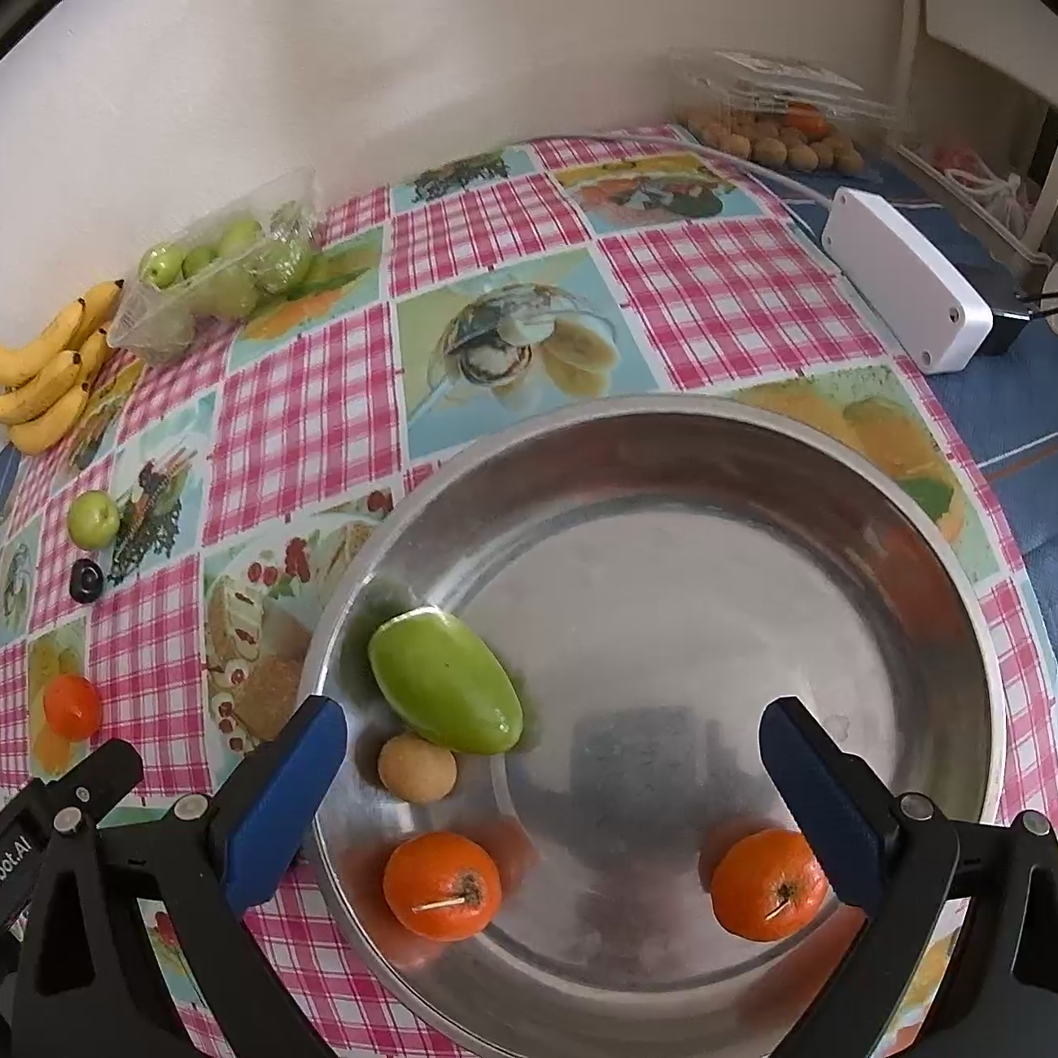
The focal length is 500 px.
real length of the green mango located at [440, 677]: 5.3 centimetres
the green apple located at [165, 269] depth estimate: 27.3 centimetres
nearer of the steel bowl located at [662, 567] and the small tan round fruit located at [418, 769]: The small tan round fruit
